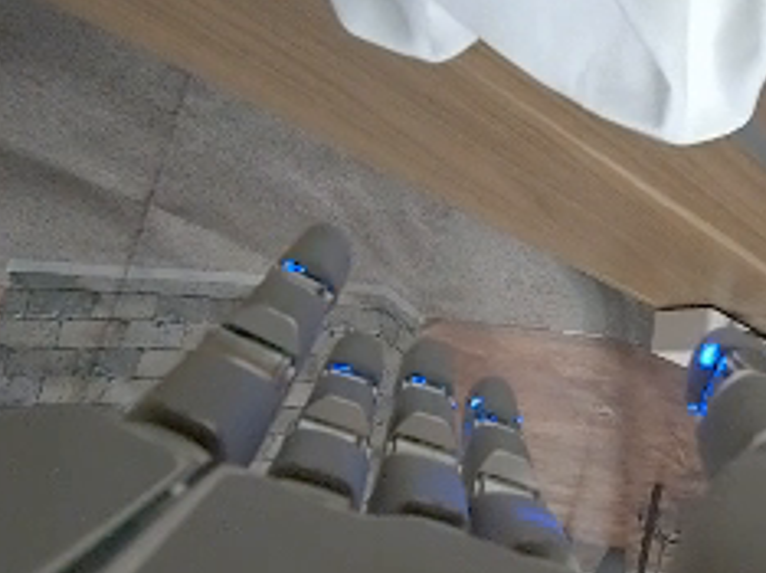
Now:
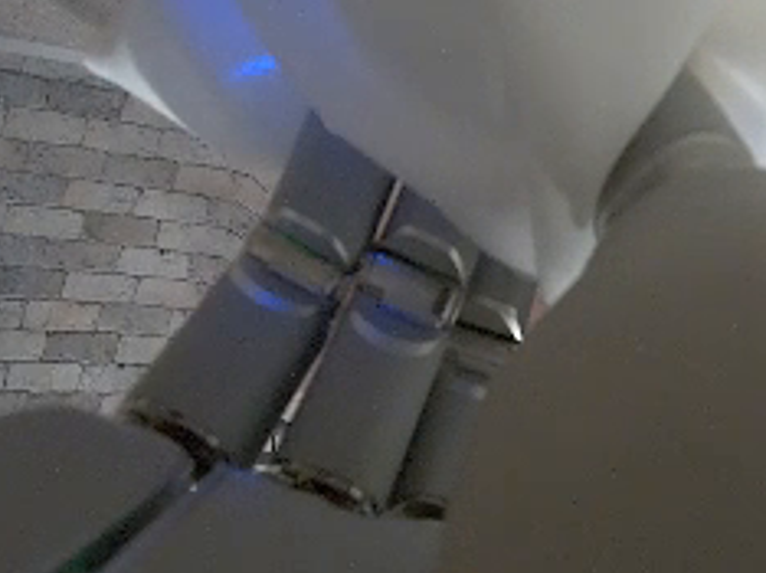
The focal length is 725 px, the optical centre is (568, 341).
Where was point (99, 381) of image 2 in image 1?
hidden
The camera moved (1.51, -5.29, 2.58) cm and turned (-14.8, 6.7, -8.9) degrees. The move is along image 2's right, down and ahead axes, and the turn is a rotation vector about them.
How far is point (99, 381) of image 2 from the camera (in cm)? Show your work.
Same point in image 1: hidden, so can't triangulate
Depth by eye ≈ 47.9 cm
